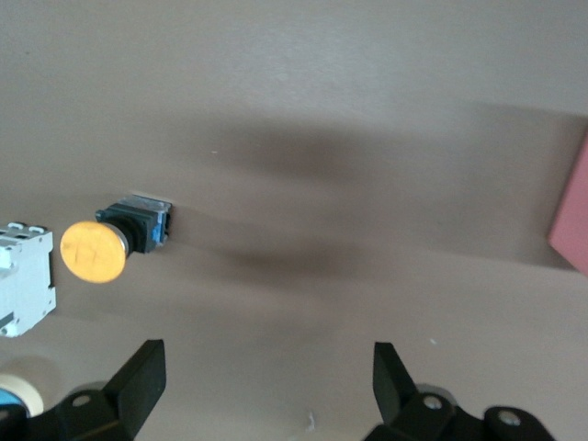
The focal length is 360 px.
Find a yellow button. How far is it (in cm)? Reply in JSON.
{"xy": [93, 250], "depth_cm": 20.8}
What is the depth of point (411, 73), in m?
0.240
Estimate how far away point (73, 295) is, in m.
0.308
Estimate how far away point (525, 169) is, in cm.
25.5
